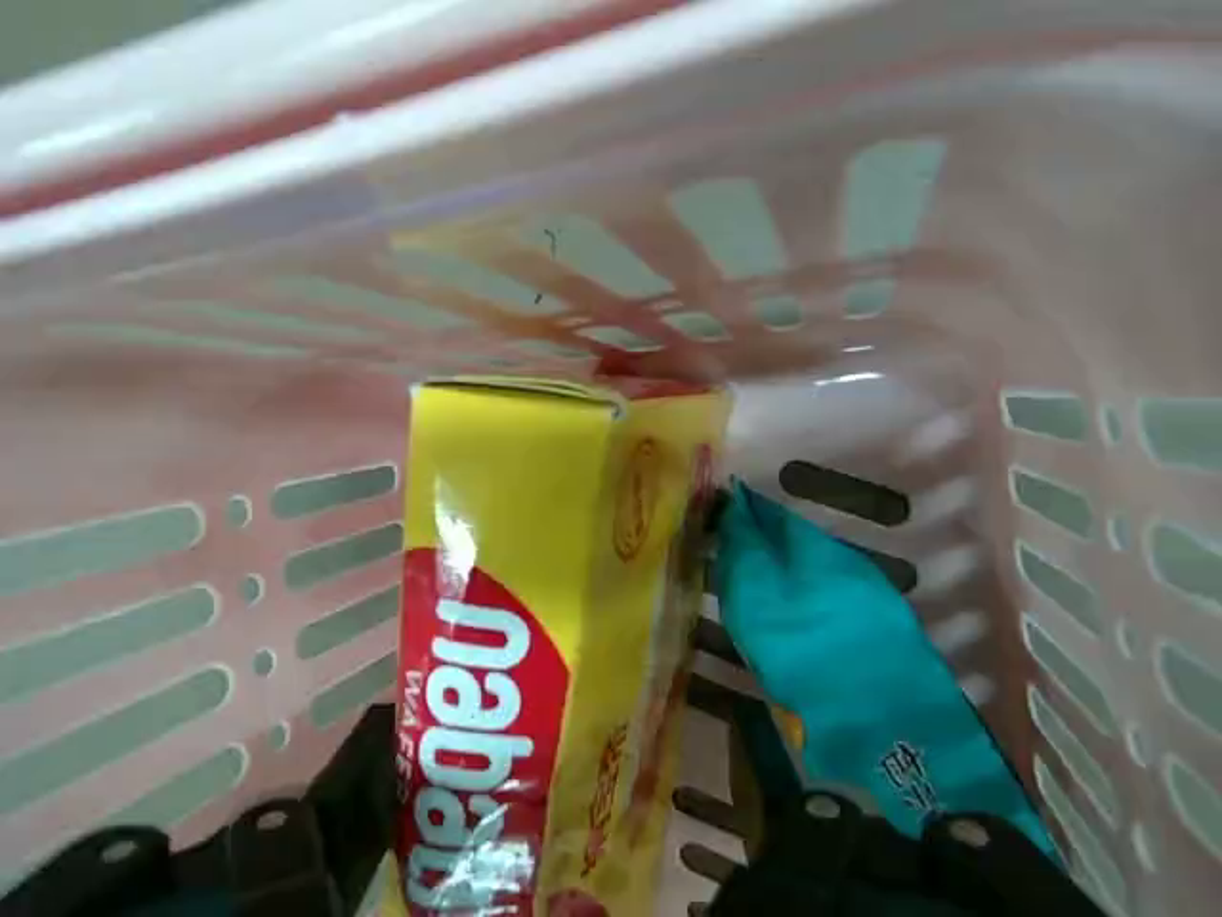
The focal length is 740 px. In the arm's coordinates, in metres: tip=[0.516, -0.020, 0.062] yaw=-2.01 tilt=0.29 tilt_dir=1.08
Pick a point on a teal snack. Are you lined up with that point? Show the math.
Teal snack: at (841, 650)
Spot straight below the gripper: (572, 720)
Error right in the picture ≈ 0.054 m
Error up in the picture ≈ 0.015 m
Picture right, in the arm's axes = (cos(yaw), sin(yaw)) = (cos(-2.01), sin(-2.01)) = (-0.425, -0.905)
Picture up, in the arm's axes = (-sin(yaw), cos(yaw)) = (0.905, -0.425)
Move = error right × picture right + error up × picture up = 0.054 × (-0.425, -0.905) + 0.015 × (0.905, -0.425) = (-0.009, -0.055) m
Goal = tip + move = (0.516, -0.020) + (-0.009, -0.055) = (0.507, -0.075) m
Distance to move = √((-0.009)² + (-0.055)²) = 0.056 m
Lined up (within 0.02 m)? 0.056 ≥ 0.02, so no
